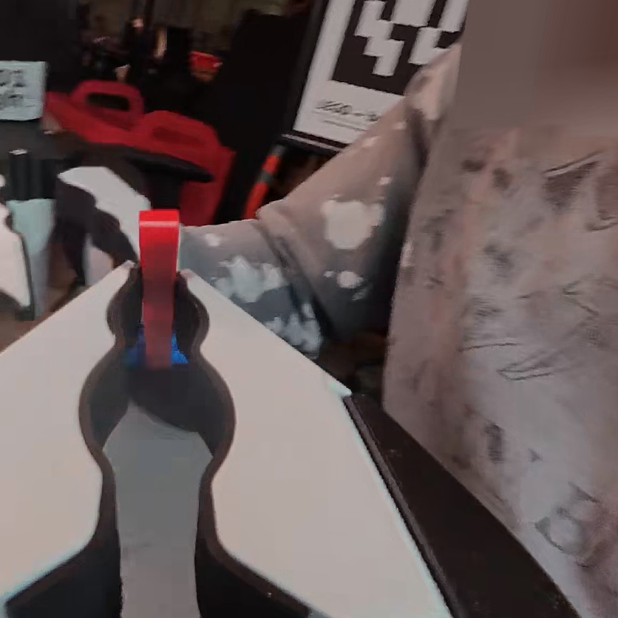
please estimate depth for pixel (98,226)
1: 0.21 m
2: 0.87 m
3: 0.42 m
1: 0.21 m
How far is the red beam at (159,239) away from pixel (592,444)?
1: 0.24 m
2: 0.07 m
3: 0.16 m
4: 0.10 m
1: 0.24 m
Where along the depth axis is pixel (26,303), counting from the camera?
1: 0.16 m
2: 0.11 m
1: 0.16 m
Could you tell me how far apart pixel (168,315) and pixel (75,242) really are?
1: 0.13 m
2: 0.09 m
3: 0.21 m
1: 0.13 m
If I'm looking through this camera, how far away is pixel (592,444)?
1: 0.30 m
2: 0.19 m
1: 0.30 m
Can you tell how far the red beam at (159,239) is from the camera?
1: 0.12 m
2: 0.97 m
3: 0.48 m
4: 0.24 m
1: 0.12 m
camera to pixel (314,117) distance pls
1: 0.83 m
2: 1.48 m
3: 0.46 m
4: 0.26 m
1: 0.83 m
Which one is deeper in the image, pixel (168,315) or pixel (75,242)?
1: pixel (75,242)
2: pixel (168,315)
1: pixel (75,242)
